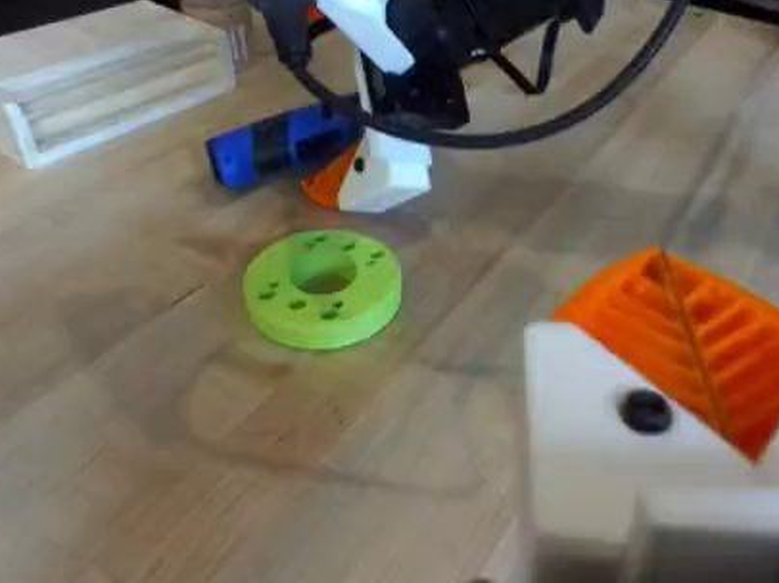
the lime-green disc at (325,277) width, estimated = 0.087 m
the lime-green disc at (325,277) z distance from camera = 0.425 m
